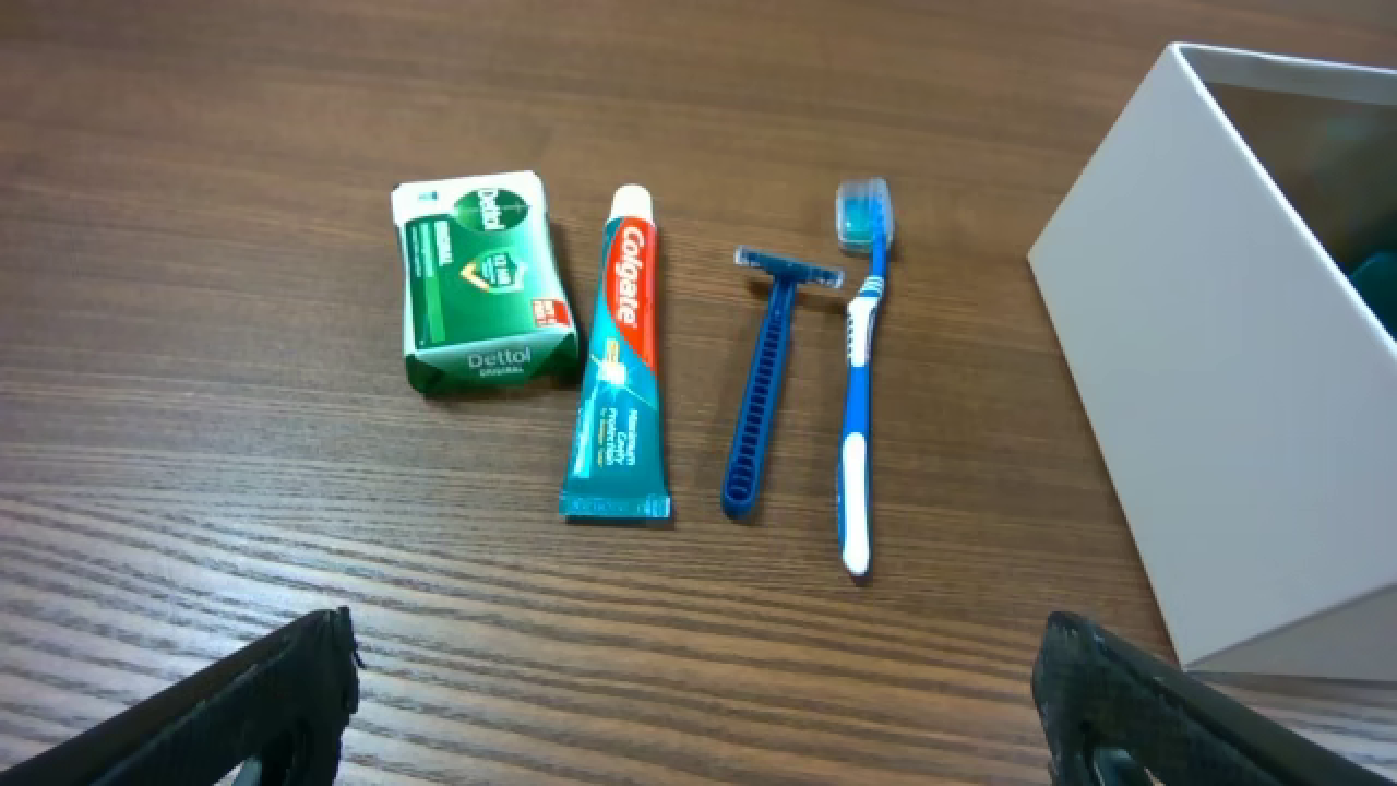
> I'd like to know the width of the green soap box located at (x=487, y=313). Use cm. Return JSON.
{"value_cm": 5.0}
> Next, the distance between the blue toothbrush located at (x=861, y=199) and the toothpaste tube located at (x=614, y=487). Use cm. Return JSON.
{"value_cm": 18.3}
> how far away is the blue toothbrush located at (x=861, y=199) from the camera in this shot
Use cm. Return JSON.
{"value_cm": 32.2}
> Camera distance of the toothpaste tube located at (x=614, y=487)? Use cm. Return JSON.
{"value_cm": 22.4}
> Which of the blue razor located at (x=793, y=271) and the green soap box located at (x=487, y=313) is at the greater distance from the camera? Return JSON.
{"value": "blue razor"}
